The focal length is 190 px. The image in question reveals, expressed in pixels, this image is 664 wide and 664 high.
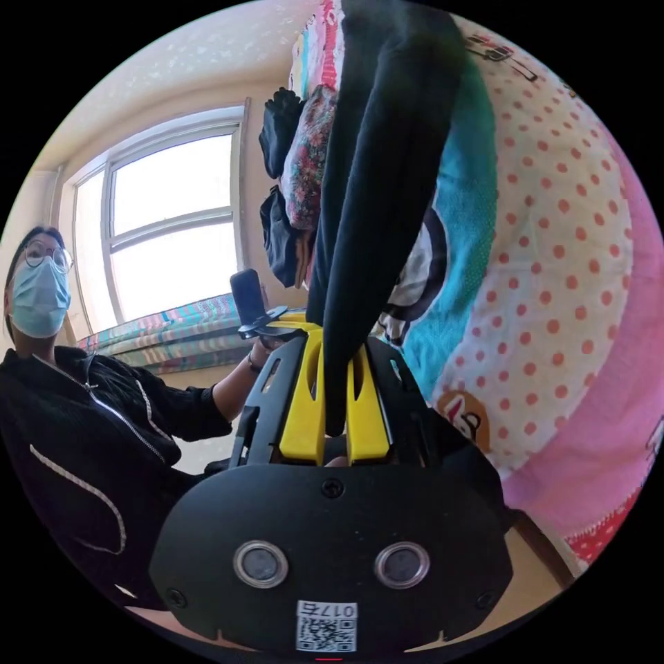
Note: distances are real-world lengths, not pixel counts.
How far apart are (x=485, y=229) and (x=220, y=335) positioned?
138.4cm

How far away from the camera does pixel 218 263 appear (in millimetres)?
1177

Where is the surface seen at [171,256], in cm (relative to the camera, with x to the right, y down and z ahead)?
(-114.7, -57.7, 101.6)

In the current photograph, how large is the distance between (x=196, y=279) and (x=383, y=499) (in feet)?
5.146

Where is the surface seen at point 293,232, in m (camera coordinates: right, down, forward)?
(-0.095, -0.257, 0.427)

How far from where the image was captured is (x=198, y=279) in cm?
116.4

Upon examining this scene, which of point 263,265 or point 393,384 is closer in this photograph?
point 393,384

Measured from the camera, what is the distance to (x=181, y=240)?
100.3cm

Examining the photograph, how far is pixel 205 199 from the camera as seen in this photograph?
3.164 ft

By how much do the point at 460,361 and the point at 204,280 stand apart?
1.537 meters

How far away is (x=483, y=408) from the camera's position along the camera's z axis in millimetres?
97

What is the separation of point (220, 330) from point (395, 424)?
53.18 inches

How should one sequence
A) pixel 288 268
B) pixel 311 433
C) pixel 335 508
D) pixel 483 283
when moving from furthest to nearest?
pixel 288 268, pixel 483 283, pixel 311 433, pixel 335 508

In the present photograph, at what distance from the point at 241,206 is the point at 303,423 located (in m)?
1.376

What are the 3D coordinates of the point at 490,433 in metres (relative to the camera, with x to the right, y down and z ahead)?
(0.103, 0.062, 0.092)

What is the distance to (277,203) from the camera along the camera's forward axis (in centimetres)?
44.2

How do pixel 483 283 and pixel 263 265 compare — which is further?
pixel 263 265

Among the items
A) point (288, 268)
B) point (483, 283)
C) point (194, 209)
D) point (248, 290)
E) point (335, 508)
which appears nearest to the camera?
point (335, 508)

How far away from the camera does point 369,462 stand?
5.9 centimetres

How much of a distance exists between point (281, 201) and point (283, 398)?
21.73 inches

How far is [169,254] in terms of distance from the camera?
3.295 ft

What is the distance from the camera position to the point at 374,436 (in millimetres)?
64

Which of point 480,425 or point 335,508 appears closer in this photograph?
point 335,508
